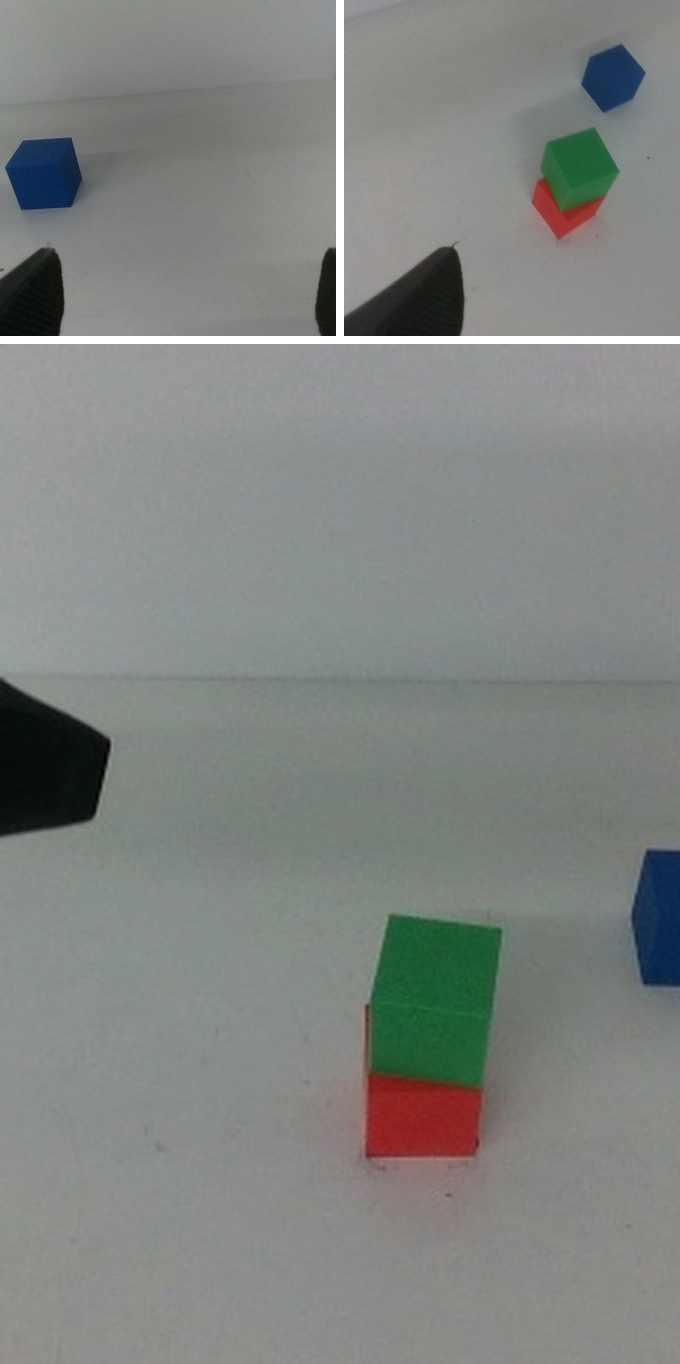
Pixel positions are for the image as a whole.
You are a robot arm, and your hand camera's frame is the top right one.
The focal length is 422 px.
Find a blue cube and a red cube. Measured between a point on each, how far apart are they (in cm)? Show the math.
Blue cube: pixel (613, 77), depth ≈ 51.1 cm
Red cube: pixel (559, 214), depth ≈ 41.5 cm
Offset in the image plane ≈ 16.7 cm
Depth offset = 51.1 − 41.5 = 9.6 cm
Total distance = √(offset in the image plane² + depth offset²) = √(16.7² + 9.6²) = 19.3 cm
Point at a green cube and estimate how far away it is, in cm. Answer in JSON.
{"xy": [577, 166], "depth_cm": 37.0}
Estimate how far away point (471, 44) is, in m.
0.580
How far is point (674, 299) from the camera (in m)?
0.441
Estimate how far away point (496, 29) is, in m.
0.601
